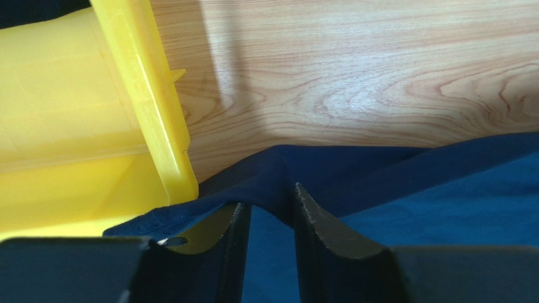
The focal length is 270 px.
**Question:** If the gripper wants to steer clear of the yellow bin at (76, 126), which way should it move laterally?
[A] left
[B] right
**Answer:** [B]

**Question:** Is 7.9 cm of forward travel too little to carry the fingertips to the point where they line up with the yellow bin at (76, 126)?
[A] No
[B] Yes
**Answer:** [A]

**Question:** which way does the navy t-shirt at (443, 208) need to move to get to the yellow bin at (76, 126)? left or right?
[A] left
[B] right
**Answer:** [A]

